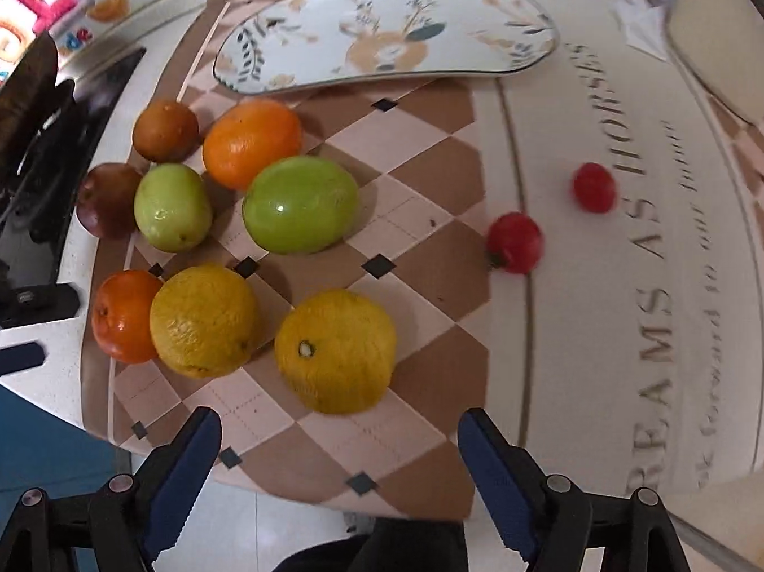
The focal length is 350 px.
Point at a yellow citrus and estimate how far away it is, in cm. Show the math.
Location: (336, 350)
Edges: (335, 290), (335, 414)
Apparent size = 414 - 290 = 124 px
Physical size ~ 5.4 cm
Distance = focal length * physical size / apparent size = 350 * 5.4 / 124 = 15.2 cm
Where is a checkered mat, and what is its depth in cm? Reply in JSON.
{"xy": [415, 285], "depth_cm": 18.7}
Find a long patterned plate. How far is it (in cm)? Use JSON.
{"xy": [386, 31], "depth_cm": 21.5}
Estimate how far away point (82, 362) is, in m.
0.254
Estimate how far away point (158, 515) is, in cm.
6.3
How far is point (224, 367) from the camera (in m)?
0.169
